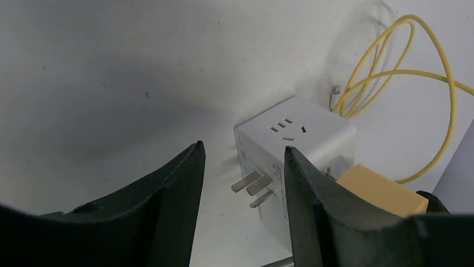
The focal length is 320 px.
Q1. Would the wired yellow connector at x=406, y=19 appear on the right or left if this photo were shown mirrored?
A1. Left.

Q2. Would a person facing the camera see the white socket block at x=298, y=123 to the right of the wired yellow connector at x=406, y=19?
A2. Yes.

